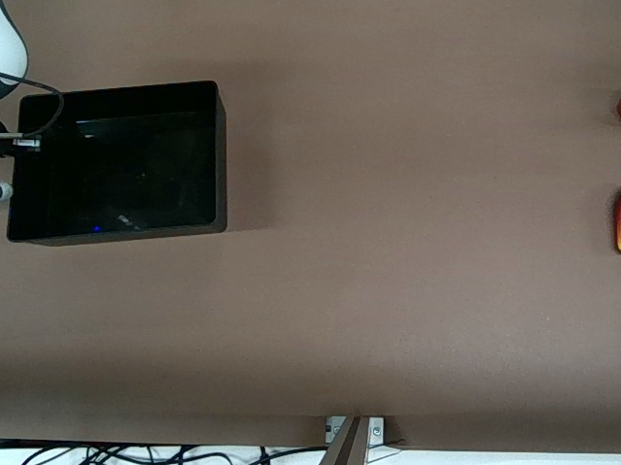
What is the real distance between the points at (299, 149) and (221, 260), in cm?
22.9
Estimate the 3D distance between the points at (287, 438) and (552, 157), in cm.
62.9
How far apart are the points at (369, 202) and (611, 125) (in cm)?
45.1
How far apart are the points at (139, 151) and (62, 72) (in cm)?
22.4
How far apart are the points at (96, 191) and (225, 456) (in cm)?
47.9
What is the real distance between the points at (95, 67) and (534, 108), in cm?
80.0
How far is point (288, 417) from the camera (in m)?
0.96
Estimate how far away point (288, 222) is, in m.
1.07
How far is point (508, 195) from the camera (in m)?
1.08
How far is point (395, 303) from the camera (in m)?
1.03
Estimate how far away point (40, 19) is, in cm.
119.3
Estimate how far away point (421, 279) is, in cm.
103.7
